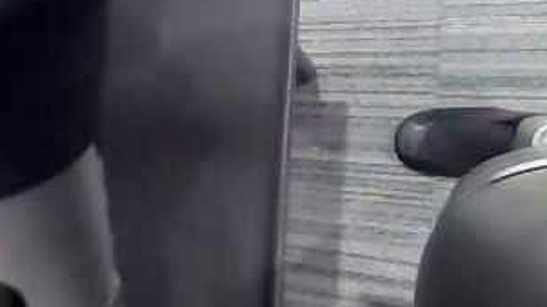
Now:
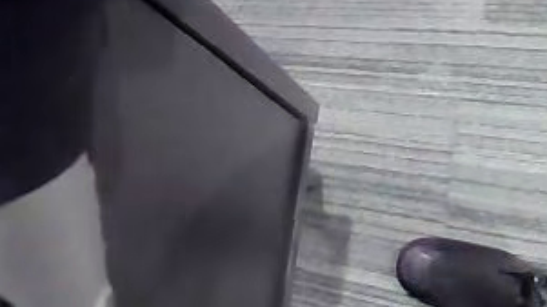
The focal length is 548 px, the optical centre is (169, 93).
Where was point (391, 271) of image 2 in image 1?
[389, 147]
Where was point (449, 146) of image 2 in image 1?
[437, 19]
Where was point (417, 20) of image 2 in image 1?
out of view
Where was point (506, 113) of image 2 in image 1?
out of view
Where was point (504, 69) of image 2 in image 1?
out of view
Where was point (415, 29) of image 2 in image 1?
out of view
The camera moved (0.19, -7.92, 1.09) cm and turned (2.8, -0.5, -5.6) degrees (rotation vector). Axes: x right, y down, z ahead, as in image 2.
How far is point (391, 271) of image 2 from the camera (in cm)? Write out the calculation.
In image 1: (389, 147)
Lens distortion: small
Without the rotation = (389, 147) rotated by (-2.8, 0.5, 5.6) degrees = (388, 196)
Disparity in y = 196 - 271 = -75 px
Pixels from centre = 196 - 93 = 103 px
Depth = (focal length * move down - pixels from centre * move ahead) / disparity = (548 * (-7.92) - 103 * 1.09) / (-75) = (-4340.16 - 112.27) / (-75) = -4452.43 / (-75) = 59.4 cm
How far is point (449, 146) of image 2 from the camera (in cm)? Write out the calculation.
In image 1: (437, 19)
Lens distortion: small
Without the rotation = (437, 19) rotated by (-2.8, 0.5, 5.6) degrees = (446, 72)
Disparity in y = 72 - 146 = -74 px
Pixels from centre = 72 - 93 = -21 px
Depth = (focal length * move down - pixels from centre * move ahead) / disparity = (548 * (-7.92) - (-21) * 1.09) / (-74) = (-4340.16 - (-22.89)) / (-74) = -4317.27 / (-74) = 58.3 cm
